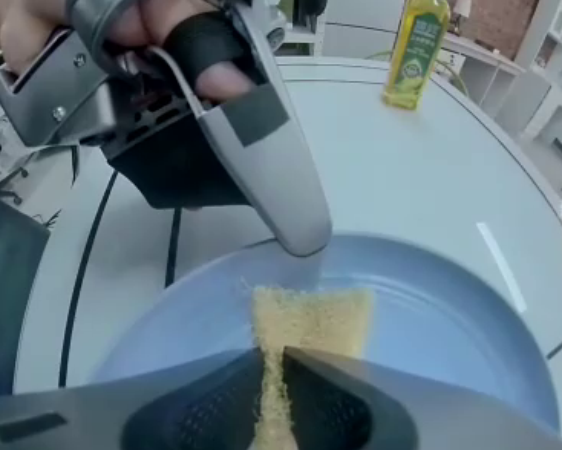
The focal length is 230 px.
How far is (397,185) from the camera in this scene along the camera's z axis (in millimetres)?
199

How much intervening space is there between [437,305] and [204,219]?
0.563ft

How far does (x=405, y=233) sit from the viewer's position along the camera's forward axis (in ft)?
0.56

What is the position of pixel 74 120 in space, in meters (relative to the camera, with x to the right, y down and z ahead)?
(-0.092, -0.048, 0.077)

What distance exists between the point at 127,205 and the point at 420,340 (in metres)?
0.24

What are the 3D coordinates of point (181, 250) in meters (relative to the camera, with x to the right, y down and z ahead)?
(-0.071, 0.018, 0.156)

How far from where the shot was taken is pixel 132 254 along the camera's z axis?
0.497 ft

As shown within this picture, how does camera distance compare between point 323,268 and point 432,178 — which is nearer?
point 323,268

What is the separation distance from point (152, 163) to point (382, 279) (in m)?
0.15

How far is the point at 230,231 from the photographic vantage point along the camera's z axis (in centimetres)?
16.6

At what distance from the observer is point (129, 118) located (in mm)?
92

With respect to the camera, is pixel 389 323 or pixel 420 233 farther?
pixel 420 233

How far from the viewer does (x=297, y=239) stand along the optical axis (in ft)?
0.36

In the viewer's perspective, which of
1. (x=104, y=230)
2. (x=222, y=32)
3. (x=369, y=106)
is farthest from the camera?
(x=369, y=106)

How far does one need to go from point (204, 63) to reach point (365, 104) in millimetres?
274

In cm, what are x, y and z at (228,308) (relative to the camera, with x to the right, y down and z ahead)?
(-2.8, 4.5, 11.9)

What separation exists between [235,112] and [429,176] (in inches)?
8.34

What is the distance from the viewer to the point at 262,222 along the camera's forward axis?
17.2 centimetres

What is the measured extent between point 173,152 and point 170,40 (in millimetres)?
54

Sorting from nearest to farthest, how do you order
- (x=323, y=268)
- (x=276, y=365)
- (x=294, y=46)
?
(x=276, y=365) → (x=323, y=268) → (x=294, y=46)

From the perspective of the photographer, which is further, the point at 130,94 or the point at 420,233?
the point at 420,233

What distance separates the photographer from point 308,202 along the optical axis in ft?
0.34

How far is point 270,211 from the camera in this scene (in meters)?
0.10
